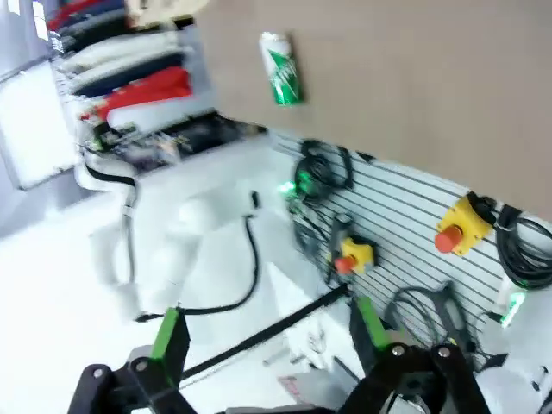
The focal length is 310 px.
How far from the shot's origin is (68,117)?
1.841 meters

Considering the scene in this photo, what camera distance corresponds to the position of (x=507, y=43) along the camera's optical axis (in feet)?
0.676

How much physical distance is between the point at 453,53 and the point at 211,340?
2161 millimetres

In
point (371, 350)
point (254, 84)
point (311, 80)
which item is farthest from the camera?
point (254, 84)

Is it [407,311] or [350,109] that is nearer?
[350,109]

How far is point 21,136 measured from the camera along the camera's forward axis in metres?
1.891

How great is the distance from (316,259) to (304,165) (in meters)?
0.357

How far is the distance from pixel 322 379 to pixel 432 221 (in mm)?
805

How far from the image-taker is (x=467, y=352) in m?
0.536

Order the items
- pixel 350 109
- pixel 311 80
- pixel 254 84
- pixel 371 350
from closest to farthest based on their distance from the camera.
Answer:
pixel 371 350 → pixel 350 109 → pixel 311 80 → pixel 254 84

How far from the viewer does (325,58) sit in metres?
0.448

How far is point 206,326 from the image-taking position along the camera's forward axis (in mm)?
2007

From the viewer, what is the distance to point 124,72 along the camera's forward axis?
152.3cm

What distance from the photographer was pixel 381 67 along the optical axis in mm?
365

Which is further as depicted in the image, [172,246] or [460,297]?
[172,246]

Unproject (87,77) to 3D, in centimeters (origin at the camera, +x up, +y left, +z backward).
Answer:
(75.5, 104.6, -138.3)

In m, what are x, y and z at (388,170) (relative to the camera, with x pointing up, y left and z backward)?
(0.091, -0.238, -0.625)

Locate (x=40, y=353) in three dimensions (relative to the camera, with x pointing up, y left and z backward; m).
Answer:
(-0.985, 1.655, -1.568)

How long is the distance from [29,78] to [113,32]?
116.7 centimetres

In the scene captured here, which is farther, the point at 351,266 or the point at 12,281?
the point at 12,281

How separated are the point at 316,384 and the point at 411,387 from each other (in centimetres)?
111.0

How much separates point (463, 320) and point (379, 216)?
1.021ft

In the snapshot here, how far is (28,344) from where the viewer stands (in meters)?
1.521
